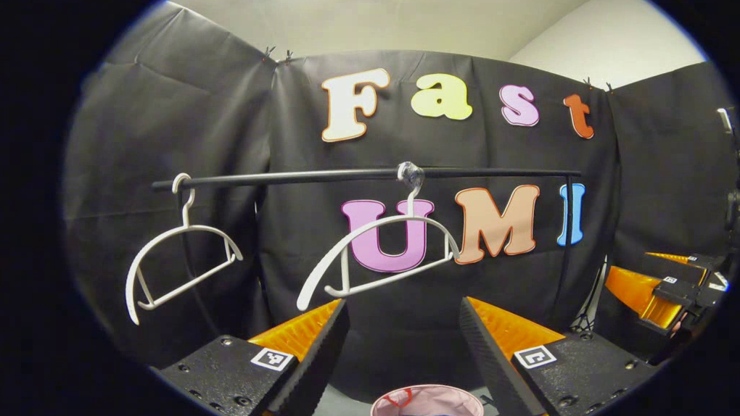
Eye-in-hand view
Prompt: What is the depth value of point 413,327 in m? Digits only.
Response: 0.768

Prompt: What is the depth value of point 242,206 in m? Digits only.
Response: 0.681

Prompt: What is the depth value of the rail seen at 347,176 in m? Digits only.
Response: 0.323

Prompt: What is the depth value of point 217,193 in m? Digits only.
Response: 0.576

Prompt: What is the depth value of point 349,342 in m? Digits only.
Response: 0.780

